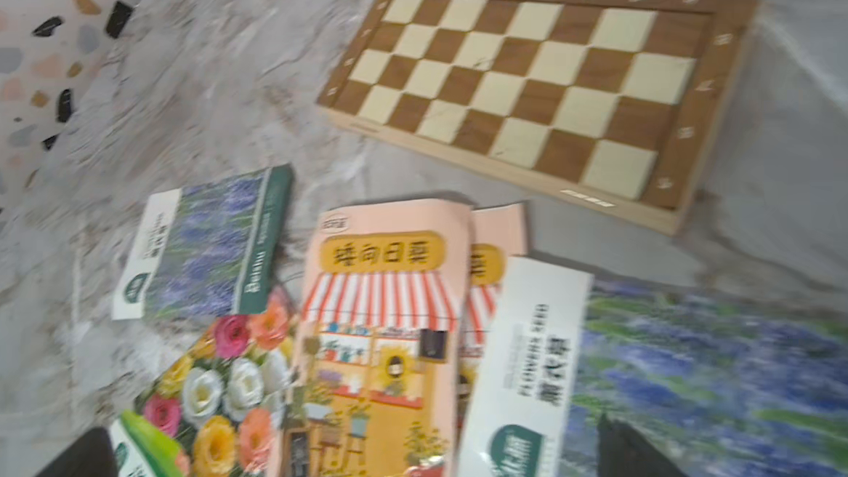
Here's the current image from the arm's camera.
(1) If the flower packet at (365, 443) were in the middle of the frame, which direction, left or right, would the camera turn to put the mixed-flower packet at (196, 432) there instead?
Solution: Left.
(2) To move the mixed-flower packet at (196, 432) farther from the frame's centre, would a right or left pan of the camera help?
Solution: Right.
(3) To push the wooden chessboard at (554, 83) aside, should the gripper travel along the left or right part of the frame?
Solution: Right.
